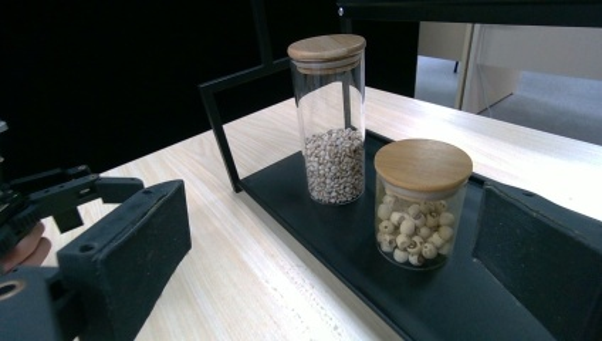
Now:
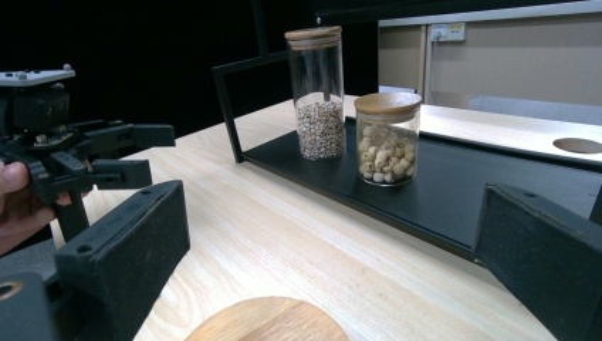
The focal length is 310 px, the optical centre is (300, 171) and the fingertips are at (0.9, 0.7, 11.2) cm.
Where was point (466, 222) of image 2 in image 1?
out of view
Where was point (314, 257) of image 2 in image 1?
out of view
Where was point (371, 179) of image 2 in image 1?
[390, 256]
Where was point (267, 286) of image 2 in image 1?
out of view
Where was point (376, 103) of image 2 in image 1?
[406, 171]
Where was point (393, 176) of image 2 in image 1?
[421, 260]
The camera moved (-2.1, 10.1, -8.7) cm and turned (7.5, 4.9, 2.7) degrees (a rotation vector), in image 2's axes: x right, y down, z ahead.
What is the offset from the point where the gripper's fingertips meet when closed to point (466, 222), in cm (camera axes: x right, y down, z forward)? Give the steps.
Same point in image 1: out of view, so can't triangulate
Estimated depth ≈ 28.5 cm
Right of the camera ≈ 15.4 cm
Down from the camera ≈ 4.8 cm
Offset = (right, down, depth) - fingertips = (15.4, 4.8, 28.5) - (0.9, 0.7, 11.2) = (14.5, 4.1, 17.3) cm
Is that point where the fingertips would close? no
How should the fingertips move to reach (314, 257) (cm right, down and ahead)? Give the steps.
Same point in image 1: out of view, so can't triangulate
Estimated depth ≈ 27.5 cm
Right of the camera = (x - centre x) · depth / focal length = (314 - 300) · 27.5 / 310 = 1.2 cm
Down from the camera = (y - centre y) · depth / focal length = (257 - 171) · 27.5 / 310 = 7.6 cm
Offset = (right, down, depth) - fingertips = (1.2, 7.6, 27.5) - (0.9, 0.7, 11.2) = (0.3, 6.9, 16.3) cm
Is that point where the fingertips would close? no
